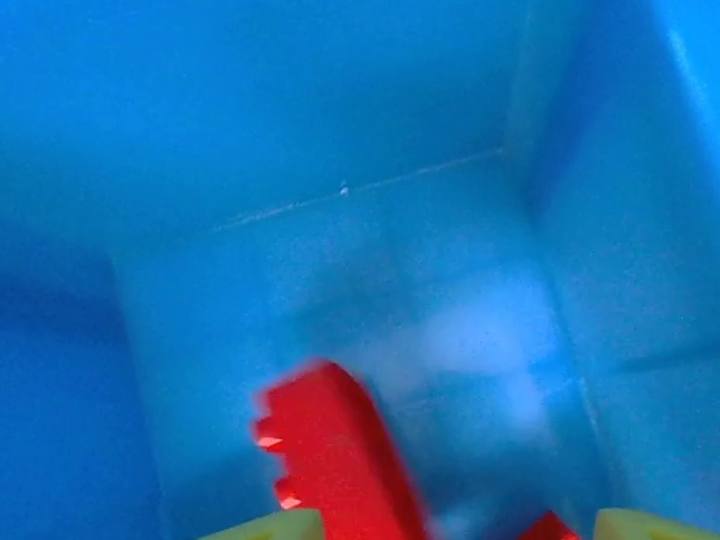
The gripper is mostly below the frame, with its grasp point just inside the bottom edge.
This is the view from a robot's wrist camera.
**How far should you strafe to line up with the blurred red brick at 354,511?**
Lining my fingers up with the blurred red brick at 354,511 takes a sideways move of 0.023 metres left.

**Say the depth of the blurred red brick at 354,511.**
The blurred red brick at 354,511 is at a depth of 0.135 metres.

